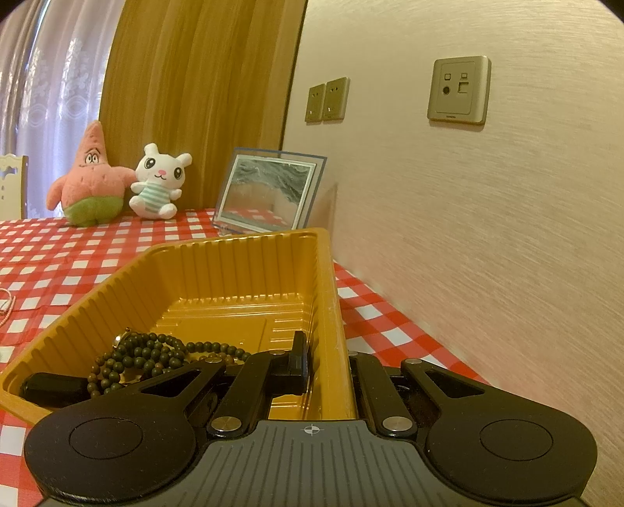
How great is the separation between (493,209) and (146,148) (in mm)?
708

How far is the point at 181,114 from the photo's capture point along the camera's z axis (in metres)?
0.60

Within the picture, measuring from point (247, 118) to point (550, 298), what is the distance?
0.74 meters

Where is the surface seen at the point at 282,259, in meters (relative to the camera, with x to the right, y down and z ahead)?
(-0.029, -0.009, 0.278)

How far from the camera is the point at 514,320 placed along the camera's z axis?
0.736ft

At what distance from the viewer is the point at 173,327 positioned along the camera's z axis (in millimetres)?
238

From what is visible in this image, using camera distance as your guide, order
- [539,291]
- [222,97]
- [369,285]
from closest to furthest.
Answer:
[539,291] < [369,285] < [222,97]

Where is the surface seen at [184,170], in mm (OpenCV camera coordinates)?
(-325, -252, 661)

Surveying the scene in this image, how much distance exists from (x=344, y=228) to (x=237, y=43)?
57.4 cm

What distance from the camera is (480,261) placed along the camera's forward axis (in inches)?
10.29

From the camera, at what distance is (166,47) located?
0.50 meters

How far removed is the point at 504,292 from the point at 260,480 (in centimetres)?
27.5

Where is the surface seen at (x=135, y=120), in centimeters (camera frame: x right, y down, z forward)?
(-43.4, -36.6, 55.0)

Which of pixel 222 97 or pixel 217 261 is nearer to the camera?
pixel 217 261

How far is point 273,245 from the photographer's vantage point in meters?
0.27

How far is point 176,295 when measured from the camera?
30.7cm

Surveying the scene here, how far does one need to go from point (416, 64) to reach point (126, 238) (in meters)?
0.57

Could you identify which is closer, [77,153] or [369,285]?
[369,285]

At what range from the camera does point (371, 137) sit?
0.41m

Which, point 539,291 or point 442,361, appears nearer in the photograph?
point 539,291

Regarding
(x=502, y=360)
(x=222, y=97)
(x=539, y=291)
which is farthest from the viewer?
(x=222, y=97)

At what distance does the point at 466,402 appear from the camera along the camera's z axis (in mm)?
61

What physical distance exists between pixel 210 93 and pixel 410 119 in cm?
53.3
